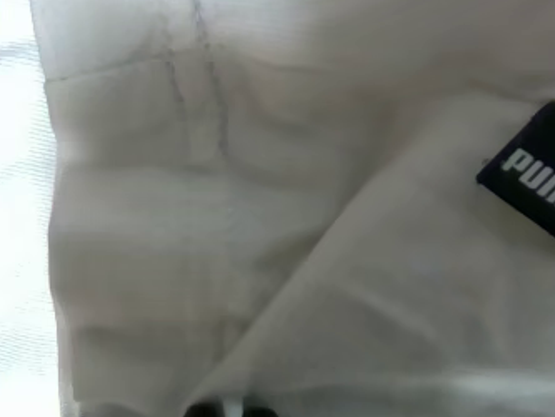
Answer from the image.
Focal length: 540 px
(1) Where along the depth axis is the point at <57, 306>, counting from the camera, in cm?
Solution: 9.1 cm.
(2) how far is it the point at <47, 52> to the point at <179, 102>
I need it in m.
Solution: 0.022 m or so.
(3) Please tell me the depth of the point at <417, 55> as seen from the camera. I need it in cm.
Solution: 8.3 cm or so.
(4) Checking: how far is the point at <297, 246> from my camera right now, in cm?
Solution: That's 8.9 cm.
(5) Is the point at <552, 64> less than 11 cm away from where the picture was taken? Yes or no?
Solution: yes
